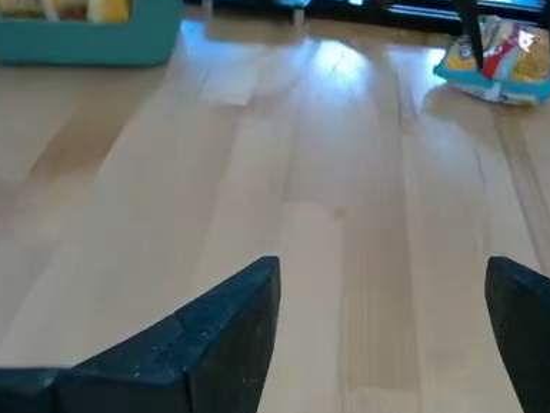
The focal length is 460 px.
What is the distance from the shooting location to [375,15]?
540 millimetres

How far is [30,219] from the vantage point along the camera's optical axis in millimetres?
339

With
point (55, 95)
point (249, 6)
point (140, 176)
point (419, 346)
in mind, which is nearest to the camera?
point (419, 346)

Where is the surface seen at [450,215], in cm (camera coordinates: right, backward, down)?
(13.6, -34.3, 0.7)

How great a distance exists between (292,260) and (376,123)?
172mm

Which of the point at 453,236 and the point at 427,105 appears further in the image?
the point at 427,105

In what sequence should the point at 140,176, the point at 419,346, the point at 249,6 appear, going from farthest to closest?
the point at 249,6, the point at 140,176, the point at 419,346

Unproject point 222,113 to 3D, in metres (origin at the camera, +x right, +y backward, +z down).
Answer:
(-0.046, -0.422, -0.083)

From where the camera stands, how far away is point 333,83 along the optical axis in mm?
459

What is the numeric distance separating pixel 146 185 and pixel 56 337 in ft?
0.407

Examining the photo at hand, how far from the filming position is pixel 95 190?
357mm

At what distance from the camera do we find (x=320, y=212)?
0.345m

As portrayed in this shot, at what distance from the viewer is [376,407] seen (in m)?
0.251

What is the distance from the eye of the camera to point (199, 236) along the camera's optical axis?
1.080ft

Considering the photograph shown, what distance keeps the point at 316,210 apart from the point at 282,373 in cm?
12.5

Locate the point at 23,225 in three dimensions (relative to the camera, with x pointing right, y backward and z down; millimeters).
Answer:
(-167, -335, 12)

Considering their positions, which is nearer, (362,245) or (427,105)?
(362,245)

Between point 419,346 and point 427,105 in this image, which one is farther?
point 427,105

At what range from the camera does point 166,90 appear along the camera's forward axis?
0.443 metres

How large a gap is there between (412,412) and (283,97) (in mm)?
297

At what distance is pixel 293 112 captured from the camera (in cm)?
42.6

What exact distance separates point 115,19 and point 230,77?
11.1cm

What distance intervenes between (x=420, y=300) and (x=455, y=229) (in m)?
0.072
